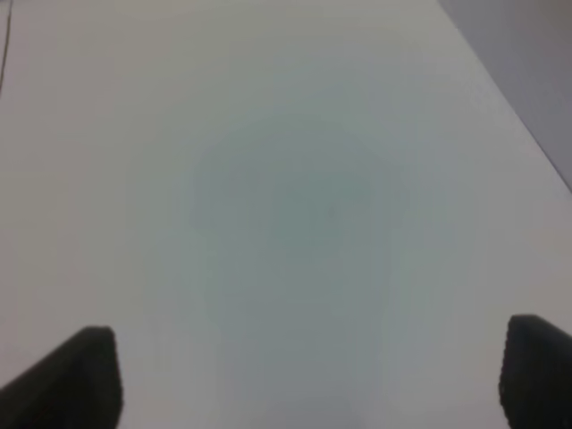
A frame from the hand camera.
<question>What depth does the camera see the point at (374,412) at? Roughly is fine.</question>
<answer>roughly 34 centimetres</answer>
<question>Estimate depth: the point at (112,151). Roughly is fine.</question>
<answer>roughly 48 centimetres</answer>
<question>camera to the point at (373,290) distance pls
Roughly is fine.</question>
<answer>roughly 39 centimetres</answer>
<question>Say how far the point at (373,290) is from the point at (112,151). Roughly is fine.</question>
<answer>roughly 26 centimetres</answer>
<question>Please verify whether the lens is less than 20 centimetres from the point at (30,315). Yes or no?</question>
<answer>no</answer>
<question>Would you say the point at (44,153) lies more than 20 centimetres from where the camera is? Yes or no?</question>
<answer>yes</answer>
